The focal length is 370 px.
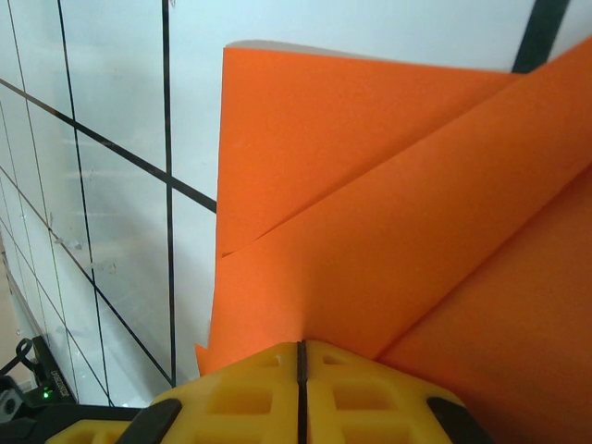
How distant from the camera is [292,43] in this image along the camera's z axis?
7.6cm

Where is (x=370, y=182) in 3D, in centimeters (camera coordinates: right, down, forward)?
(1.4, -0.8, 6.9)

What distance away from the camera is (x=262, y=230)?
0.095m

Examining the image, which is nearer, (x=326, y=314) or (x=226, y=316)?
(x=326, y=314)

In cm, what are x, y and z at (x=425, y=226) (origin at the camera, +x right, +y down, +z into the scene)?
(2.3, 0.0, 6.3)

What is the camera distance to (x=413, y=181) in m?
0.063

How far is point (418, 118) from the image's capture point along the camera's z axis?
6.0 centimetres

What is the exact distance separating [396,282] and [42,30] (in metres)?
0.226

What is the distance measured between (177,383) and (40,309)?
356mm

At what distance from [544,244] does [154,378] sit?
19.0cm

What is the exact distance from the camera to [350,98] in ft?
0.225

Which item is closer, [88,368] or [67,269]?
[67,269]

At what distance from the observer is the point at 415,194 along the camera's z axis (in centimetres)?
6.3

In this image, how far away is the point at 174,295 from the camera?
0.146 meters

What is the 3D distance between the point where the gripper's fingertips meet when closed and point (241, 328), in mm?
27

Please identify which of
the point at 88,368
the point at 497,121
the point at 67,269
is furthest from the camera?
the point at 88,368

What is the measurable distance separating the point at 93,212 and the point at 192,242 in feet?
0.342

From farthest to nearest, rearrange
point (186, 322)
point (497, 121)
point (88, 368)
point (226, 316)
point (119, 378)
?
point (88, 368)
point (119, 378)
point (186, 322)
point (226, 316)
point (497, 121)

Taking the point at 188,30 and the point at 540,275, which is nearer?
the point at 540,275

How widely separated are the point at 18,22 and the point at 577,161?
0.292 m

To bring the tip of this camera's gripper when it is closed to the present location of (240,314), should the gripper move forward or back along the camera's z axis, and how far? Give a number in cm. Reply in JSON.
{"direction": "forward", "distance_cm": 1.9}

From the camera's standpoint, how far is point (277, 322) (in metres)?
0.099

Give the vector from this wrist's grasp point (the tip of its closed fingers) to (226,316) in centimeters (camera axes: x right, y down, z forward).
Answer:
(-2.5, -0.5, 2.5)

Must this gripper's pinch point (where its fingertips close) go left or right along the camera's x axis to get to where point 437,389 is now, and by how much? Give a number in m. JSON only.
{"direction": "right", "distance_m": 0.024}

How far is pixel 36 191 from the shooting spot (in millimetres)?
293

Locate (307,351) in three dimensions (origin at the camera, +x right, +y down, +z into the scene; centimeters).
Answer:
(0.3, 2.8, 8.2)

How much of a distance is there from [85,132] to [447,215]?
0.181m
